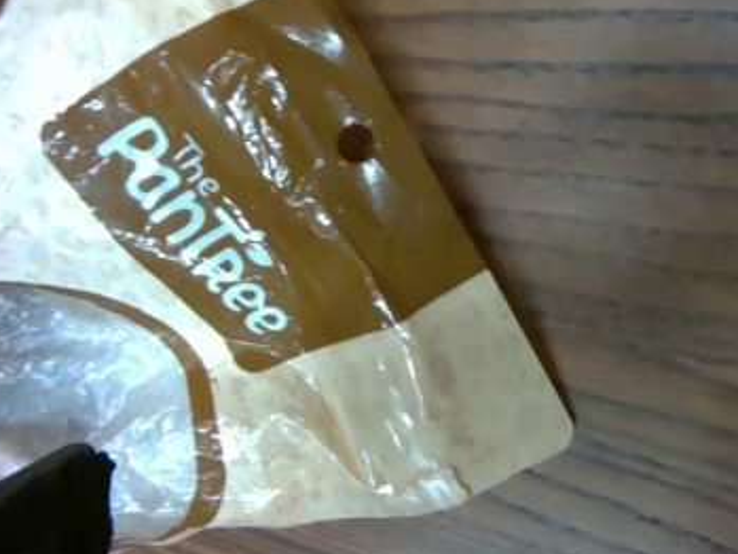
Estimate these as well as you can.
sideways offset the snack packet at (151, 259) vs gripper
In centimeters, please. 6.6 centimeters left
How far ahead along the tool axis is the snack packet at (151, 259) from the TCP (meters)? 0.055 meters
